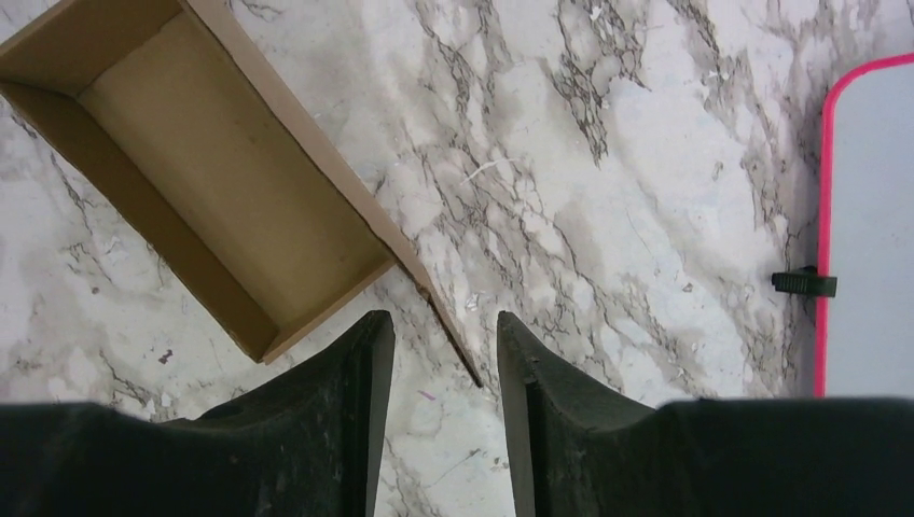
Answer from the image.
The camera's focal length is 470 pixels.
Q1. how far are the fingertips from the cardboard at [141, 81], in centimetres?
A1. Around 23.1 cm

